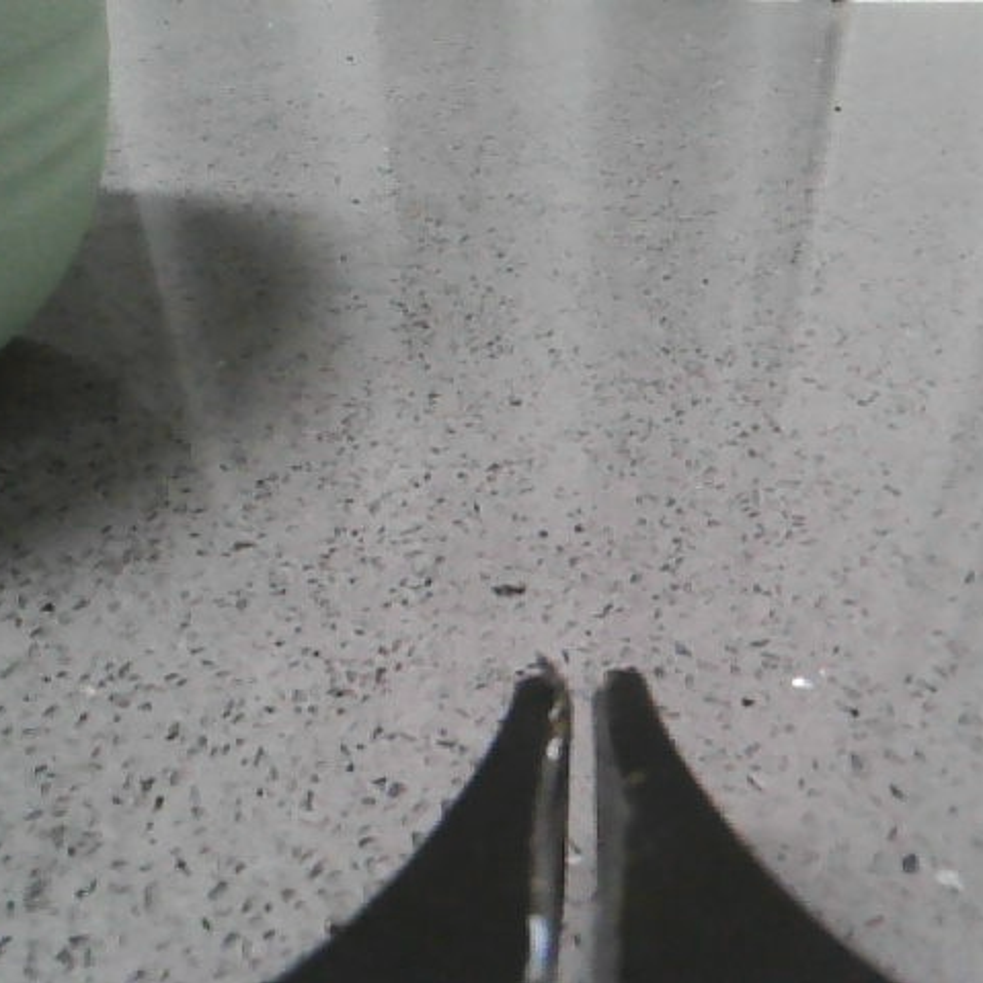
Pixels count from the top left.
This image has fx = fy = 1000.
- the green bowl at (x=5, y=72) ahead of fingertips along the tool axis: 9 centimeters
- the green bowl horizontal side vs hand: Left
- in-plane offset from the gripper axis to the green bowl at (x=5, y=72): 10 centimeters to the left / 7 centimeters up
